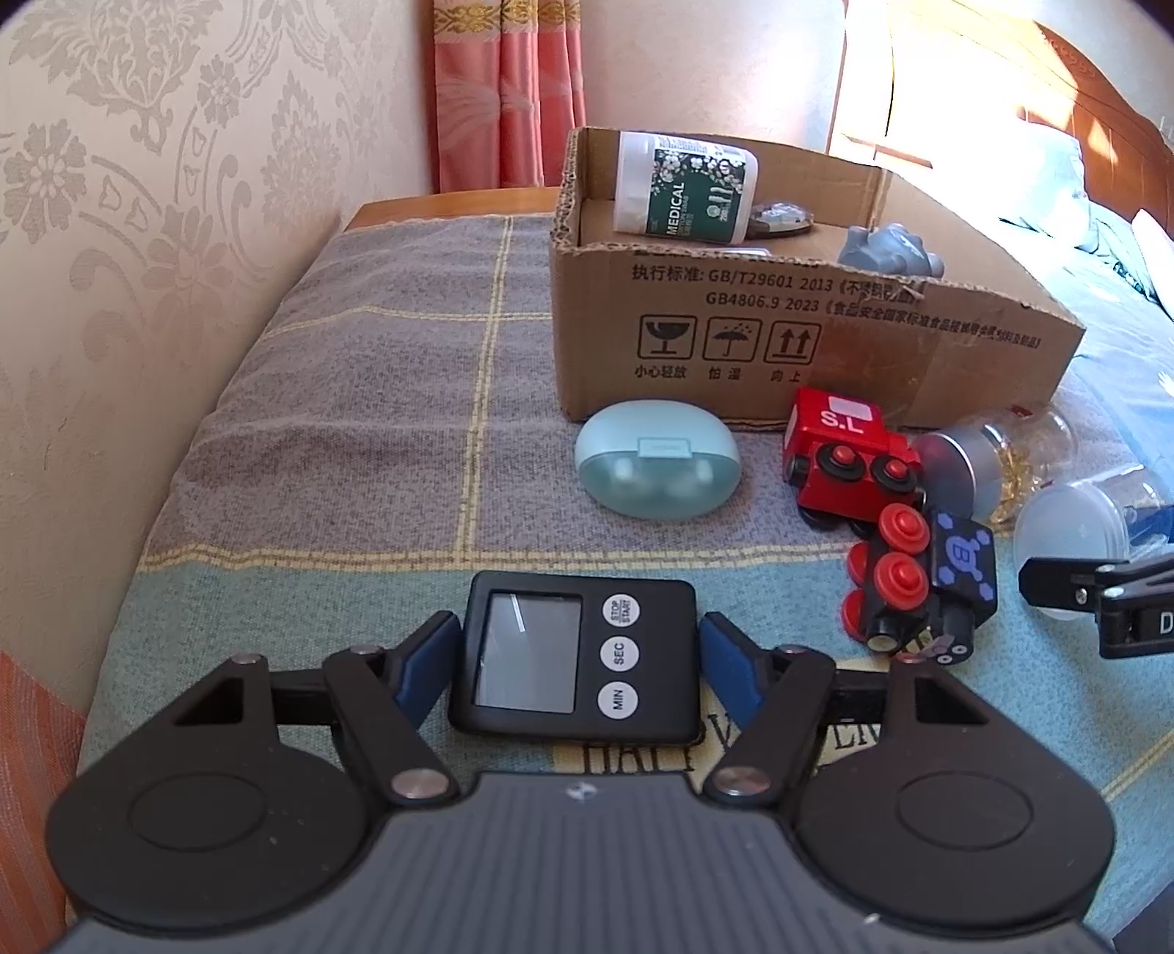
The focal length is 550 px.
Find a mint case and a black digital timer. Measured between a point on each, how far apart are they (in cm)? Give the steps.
Mint case: at (657, 467), depth: about 17.9 cm
Black digital timer: at (574, 655), depth: about 14.5 cm
Gap across the image: about 5.9 cm
Depth gap = 17.9 - 14.5 = 3.4 cm
Distance = sqrt(gap across the image^2 + depth gap^2) = sqrt(5.9^2 + 3.4^2) = 6.8 cm
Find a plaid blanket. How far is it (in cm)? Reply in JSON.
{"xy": [352, 412], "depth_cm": 21.7}
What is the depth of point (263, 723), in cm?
6.8
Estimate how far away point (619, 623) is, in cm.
15.0
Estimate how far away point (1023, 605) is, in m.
0.162
